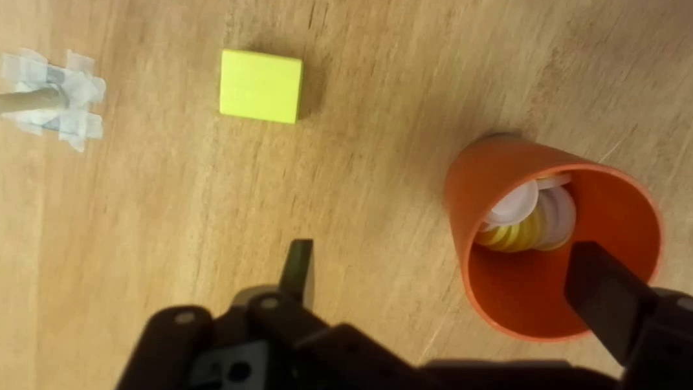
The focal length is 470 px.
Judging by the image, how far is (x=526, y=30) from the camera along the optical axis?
0.23m

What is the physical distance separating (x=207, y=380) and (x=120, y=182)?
0.581 ft

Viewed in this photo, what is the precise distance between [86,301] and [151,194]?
0.08 metres

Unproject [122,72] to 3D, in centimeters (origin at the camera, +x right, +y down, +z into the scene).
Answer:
(-10.8, -6.0, 23.2)

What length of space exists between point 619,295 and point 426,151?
13.5 cm

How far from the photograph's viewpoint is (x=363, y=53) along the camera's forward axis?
231 mm

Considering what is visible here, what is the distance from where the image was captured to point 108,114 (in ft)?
0.79

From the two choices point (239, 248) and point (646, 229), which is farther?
point (239, 248)

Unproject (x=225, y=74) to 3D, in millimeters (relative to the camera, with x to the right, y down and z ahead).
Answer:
(-52, -52, 207)

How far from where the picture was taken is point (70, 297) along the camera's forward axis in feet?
0.92

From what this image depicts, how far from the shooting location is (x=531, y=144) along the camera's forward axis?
0.21 meters

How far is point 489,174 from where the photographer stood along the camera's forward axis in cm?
19.3

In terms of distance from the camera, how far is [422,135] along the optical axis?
24.7 centimetres

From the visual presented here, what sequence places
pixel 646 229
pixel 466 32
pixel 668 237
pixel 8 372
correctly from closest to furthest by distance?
pixel 646 229 < pixel 466 32 < pixel 668 237 < pixel 8 372

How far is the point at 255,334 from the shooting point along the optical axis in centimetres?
11.1

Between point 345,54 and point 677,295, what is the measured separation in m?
0.17

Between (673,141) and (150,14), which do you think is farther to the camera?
(673,141)

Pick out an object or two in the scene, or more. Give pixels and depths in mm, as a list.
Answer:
- tapered orange-red plastic cup (523, 283): 221 mm
